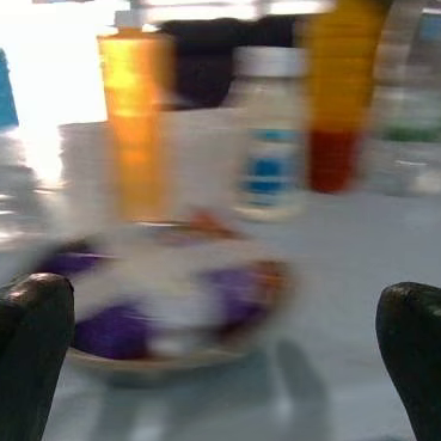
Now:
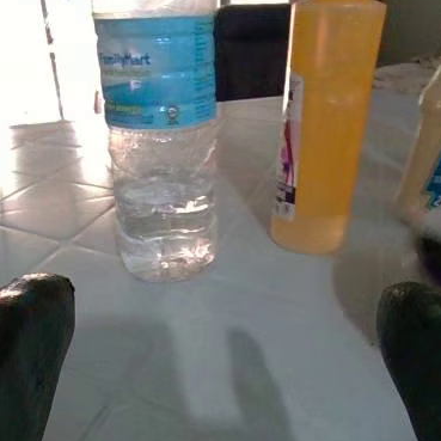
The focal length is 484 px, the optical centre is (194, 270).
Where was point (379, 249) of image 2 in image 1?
hidden
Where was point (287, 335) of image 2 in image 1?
hidden
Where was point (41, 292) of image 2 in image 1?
on the gripper
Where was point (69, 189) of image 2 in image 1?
out of view
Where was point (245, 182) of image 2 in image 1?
hidden
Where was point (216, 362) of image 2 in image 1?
out of view
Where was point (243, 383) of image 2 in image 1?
out of view
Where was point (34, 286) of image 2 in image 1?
on the gripper
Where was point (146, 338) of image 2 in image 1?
out of view
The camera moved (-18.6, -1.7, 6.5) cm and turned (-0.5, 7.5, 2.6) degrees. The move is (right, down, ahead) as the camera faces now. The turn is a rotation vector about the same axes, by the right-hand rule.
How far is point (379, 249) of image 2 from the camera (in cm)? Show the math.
Same point in image 1: hidden, so can't triangulate
Depth by eye ≈ 32.8 cm
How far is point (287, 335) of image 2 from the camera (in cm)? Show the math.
Same point in image 1: hidden, so can't triangulate
Depth by eye ≈ 24.8 cm
